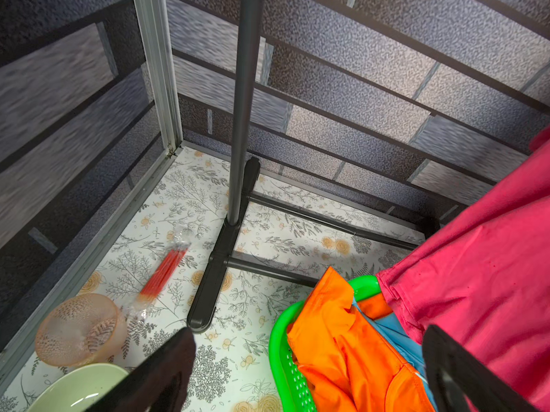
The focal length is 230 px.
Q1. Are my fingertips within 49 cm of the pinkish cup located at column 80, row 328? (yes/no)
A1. yes

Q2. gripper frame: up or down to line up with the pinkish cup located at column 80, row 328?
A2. down

